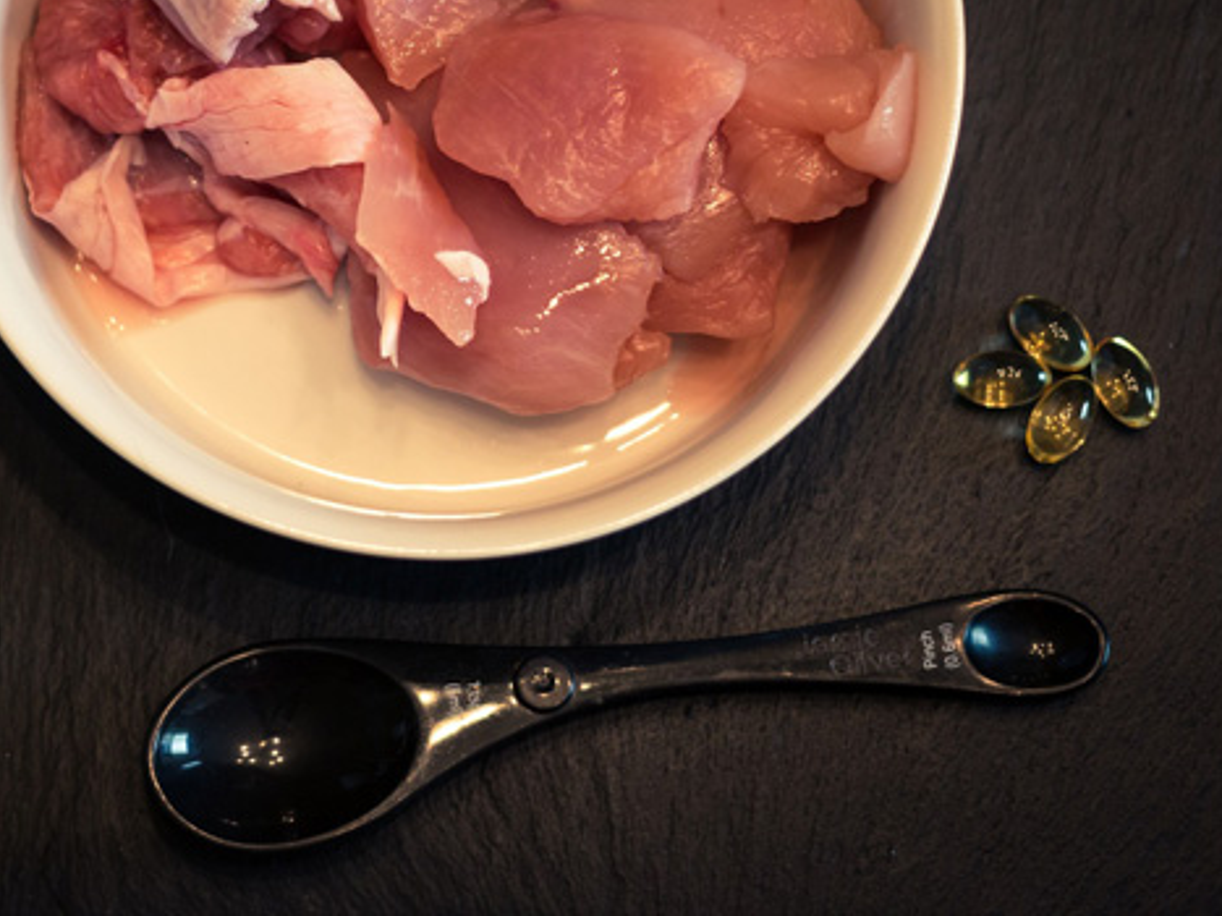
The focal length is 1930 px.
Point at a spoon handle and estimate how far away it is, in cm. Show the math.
Location: (825, 652)
Opposite edges: (522, 684), (1102, 637)
Span in the image = √((1102 − 522)² + (684 − 637)²) = 582 px
Physical span ≈ 10.1 cm
Distance from the camera = focal length × physical span / span in the image = 1930 × 10.1 / 582 = 33.5 cm
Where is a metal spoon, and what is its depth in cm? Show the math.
Location: (472, 702)
Opposite edges: (150, 757), (1092, 624)
Span in the image = √((1092 − 150)² + (757 − 624)²) = 951 px
Physical span ≈ 16.6 cm
Distance from the camera = focal length × physical span / span in the image = 1930 × 16.6 / 951 = 33.7 cm
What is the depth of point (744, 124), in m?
0.315
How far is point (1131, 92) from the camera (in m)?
0.351
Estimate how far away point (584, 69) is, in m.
0.310
